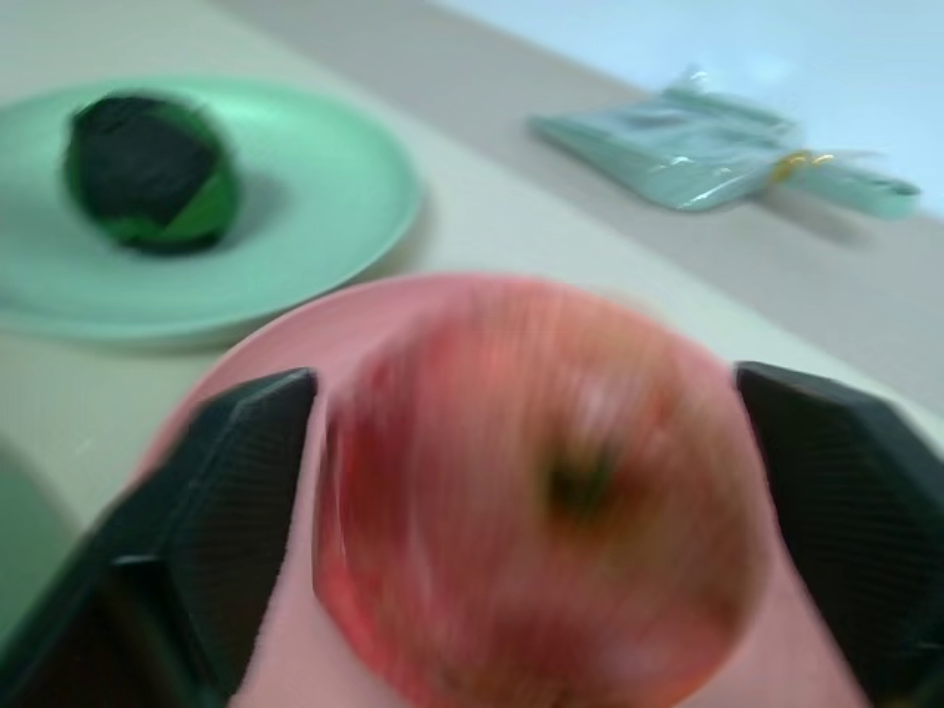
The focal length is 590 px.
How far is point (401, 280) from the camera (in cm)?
21.6
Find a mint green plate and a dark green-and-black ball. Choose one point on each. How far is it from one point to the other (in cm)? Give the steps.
Mint green plate: at (332, 191), depth ≈ 27.8 cm
Dark green-and-black ball: at (149, 165), depth ≈ 20.5 cm
Gap in the image plane ≈ 5.0 cm
Depth gap = 27.8 - 20.5 = 7.3 cm
Distance = √(gap in the image plane² + depth gap²) = √(5.0² + 7.3²) = 8.8 cm
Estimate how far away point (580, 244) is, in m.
0.288
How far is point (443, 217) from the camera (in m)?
0.282
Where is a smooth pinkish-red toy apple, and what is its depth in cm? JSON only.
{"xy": [601, 483], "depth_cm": 8.5}
